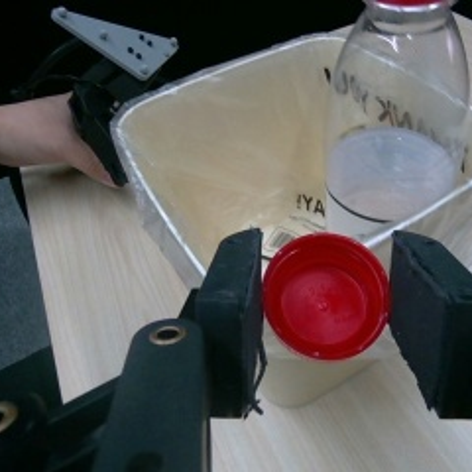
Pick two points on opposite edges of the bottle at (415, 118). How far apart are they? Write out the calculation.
Actual size ≈ 5.5 cm
Edges: (327, 118), (465, 118)
Size in the image = 465 − 327 = 138 px
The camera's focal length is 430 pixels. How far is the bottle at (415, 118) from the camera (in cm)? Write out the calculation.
Depth = focal length × actual size / size in the image = 430 × 5.5 / 138 = 17.1 cm
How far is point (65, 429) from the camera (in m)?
0.062
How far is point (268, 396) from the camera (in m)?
0.260
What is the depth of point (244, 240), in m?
0.097
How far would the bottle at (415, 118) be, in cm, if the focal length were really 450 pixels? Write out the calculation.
Depth = focal length × actual size / size in the image = 450 × 5.5 / 138 = 17.9 cm
